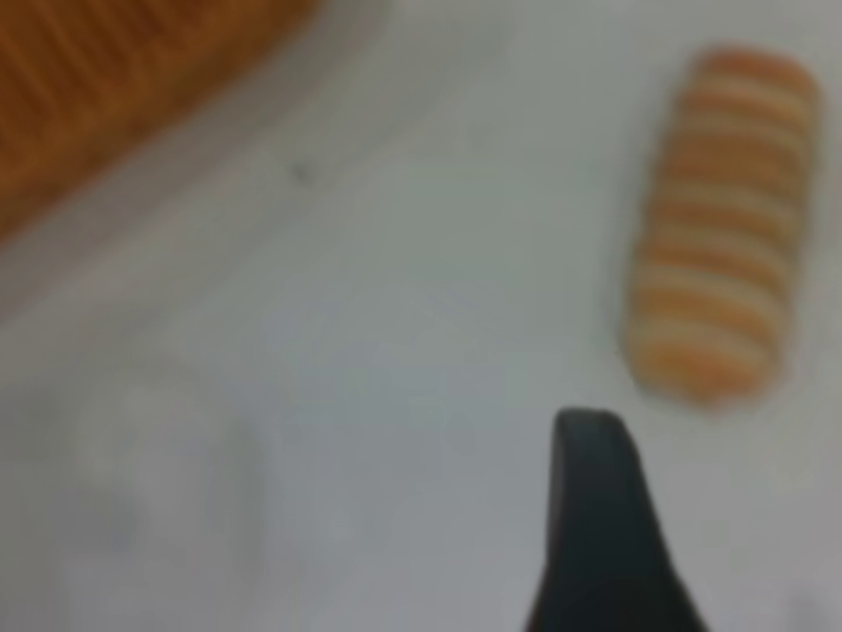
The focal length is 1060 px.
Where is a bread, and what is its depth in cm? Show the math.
Pixel: (723, 251)
Endpoints: (692, 403), (751, 50)
Span in pixels = sqrt((751 - 692)**2 + (403 - 50)**2) = 358 px
Physical span ~ 14.1 cm
Depth = focal length * physical span / span in pixels = 1060 * 14.1 / 358 = 41.7 cm
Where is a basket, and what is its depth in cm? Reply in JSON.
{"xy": [62, 20], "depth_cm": 52.0}
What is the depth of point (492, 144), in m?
0.473
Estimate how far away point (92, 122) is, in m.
0.402
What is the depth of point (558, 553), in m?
0.095
